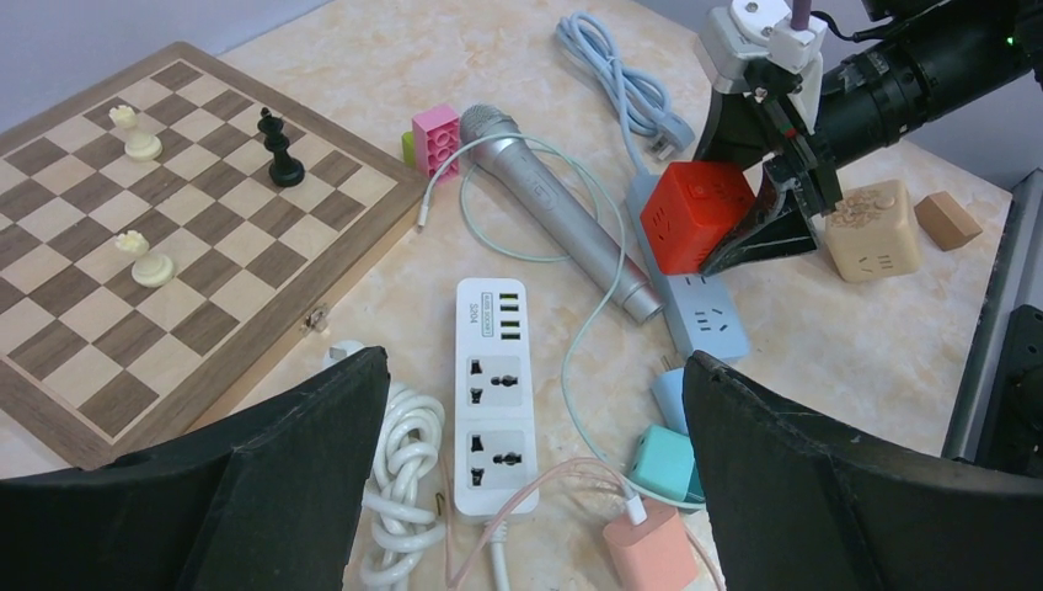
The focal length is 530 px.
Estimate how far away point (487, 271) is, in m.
0.418
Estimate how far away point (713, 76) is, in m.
0.283
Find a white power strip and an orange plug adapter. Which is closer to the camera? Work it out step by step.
White power strip: pixel (493, 450), depth ≈ 31.6 cm
Orange plug adapter: pixel (700, 202), depth ≈ 36.4 cm
Compare the depths: 31.6 < 36.4
Closer: white power strip
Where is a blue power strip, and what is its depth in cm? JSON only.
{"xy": [700, 313], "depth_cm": 39.0}
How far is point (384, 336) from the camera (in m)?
0.379
